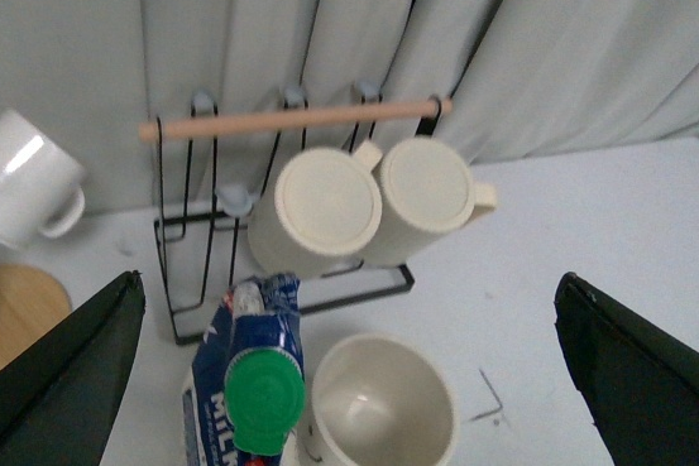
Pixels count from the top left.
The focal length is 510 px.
As the camera sees it, on which side, right or left, is the cap at pixel (264, 387) free to be touched without a sideways swipe also catching the cup? right
To bring the cup within the gripper's grasp, should the gripper travel toward the camera image's right side? no
Suppose a radar at the camera lens pinged once. Would the echo off the cup arrive after the echo off the cap at pixel (264, 387)? yes
